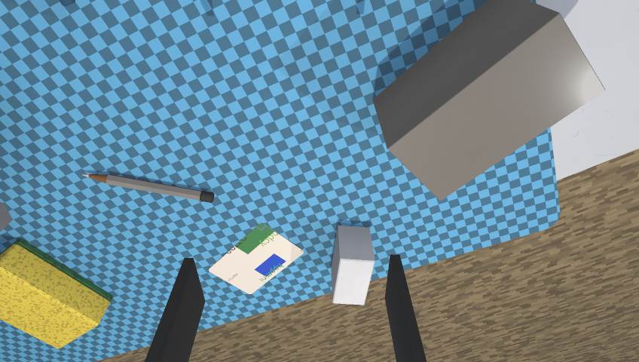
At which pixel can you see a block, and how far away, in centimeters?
(484,93), 20.6 centimeters

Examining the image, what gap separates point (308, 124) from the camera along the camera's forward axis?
0.978 ft

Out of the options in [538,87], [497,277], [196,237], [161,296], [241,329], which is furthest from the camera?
[241,329]

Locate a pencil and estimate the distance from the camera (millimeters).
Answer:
[154,187], 321 millimeters

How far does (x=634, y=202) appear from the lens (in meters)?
1.34

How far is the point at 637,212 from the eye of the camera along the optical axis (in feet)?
4.47

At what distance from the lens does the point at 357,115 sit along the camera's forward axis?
0.29 metres

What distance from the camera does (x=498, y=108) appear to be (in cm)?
21.1

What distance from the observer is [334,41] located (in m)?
0.26

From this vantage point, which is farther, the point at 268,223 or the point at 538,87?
the point at 268,223

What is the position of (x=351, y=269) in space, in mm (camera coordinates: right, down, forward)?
(27, 74, 325)

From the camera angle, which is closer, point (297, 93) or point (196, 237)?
point (297, 93)

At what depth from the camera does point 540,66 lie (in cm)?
19.9

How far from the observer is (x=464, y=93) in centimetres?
20.7

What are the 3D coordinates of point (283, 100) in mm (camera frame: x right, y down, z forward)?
(-27, -59, 287)

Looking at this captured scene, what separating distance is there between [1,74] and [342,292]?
0.31m

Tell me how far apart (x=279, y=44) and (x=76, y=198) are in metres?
0.23

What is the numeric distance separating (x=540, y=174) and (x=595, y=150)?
1.73 inches

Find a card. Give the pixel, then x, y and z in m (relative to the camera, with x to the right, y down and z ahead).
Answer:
(256, 259), at (-0.061, 0.076, 0.378)

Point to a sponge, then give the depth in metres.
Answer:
(47, 296), 0.356 metres

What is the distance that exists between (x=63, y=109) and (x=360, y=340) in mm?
1728
